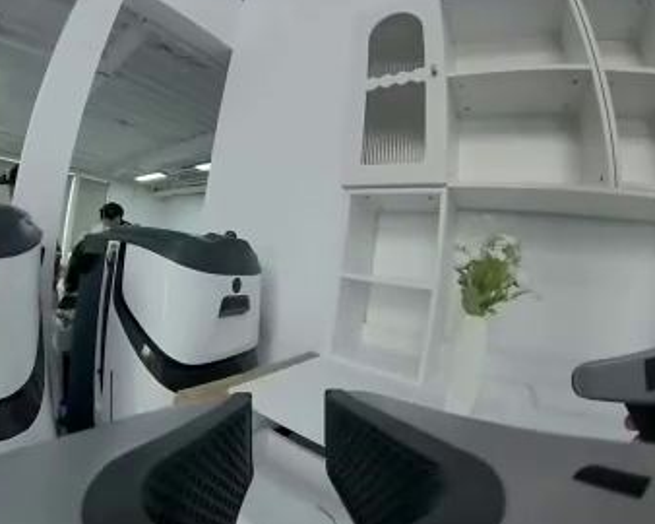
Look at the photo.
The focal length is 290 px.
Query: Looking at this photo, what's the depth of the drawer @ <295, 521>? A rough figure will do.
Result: Around 44 cm
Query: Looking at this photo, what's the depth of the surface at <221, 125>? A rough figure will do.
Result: Around 159 cm
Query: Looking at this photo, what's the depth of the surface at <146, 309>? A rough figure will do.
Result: Around 76 cm
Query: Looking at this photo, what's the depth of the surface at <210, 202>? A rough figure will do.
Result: Around 158 cm
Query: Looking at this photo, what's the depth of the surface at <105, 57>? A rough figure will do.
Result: Around 170 cm
